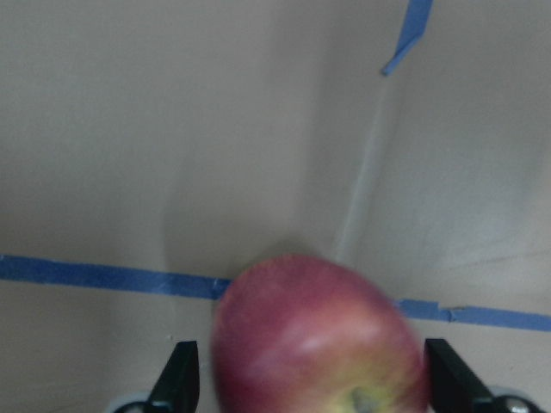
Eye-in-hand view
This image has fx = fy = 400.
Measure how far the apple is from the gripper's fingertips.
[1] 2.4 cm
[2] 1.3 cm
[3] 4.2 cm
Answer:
[3]
